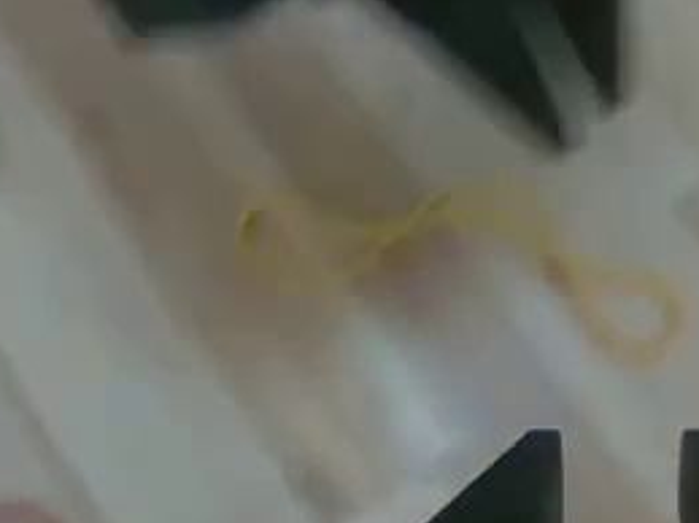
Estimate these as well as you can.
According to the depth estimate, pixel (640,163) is 29.4 cm from the camera.
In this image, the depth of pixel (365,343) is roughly 26.3 cm.
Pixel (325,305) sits 26.7 cm from the camera.
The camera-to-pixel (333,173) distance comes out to 28.5 cm.
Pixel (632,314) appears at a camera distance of 27.2 cm.
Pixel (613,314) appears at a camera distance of 27.1 cm.
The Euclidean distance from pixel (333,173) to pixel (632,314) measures 10.5 cm.
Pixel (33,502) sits 24.2 cm from the camera.
